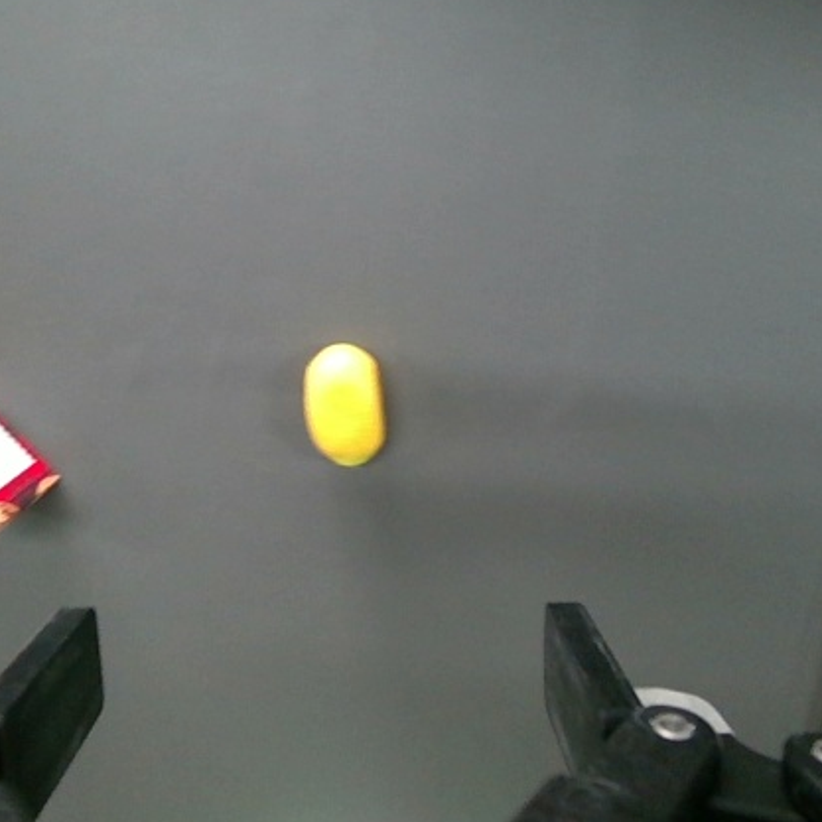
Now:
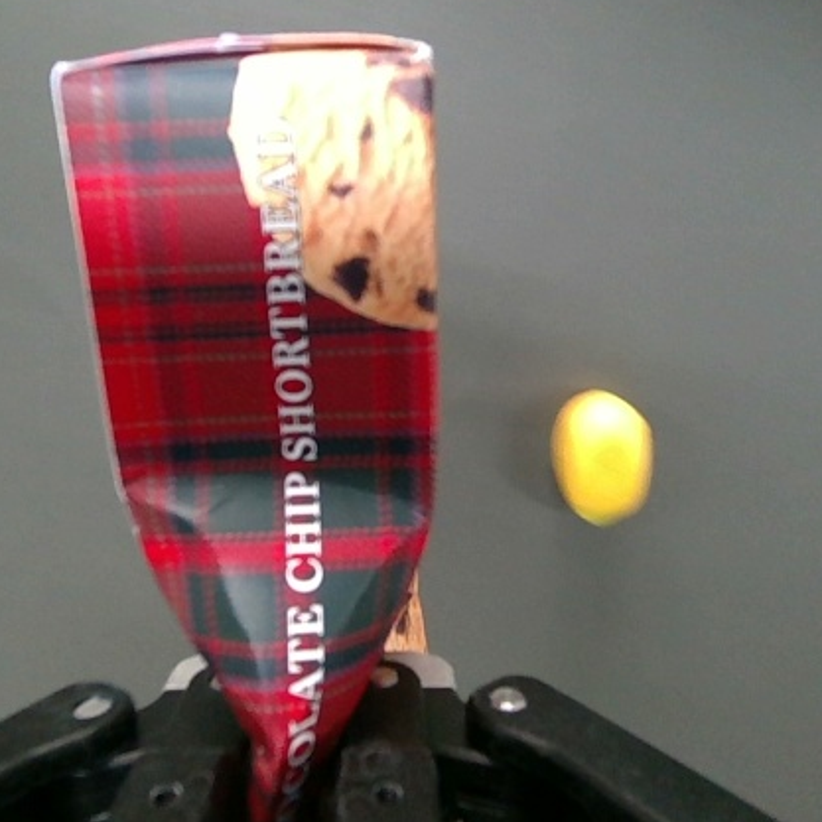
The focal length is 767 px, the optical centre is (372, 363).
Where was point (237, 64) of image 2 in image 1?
out of view
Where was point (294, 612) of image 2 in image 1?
moved
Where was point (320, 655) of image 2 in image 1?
moved
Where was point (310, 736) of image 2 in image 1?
moved
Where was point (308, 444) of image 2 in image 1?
out of view
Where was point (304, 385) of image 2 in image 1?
out of view
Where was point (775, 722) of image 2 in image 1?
hidden
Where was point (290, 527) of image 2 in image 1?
out of view
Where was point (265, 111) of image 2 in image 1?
out of view
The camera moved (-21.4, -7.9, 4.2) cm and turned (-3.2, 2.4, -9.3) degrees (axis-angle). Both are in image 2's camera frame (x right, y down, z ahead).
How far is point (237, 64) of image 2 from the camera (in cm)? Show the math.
Match in image 1: out of view, so can't triangulate
Depth by eye ~ 7.6 cm
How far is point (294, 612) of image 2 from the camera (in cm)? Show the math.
Match in image 1: it moved, so can't triangulate
Depth by eye ~ 8.6 cm
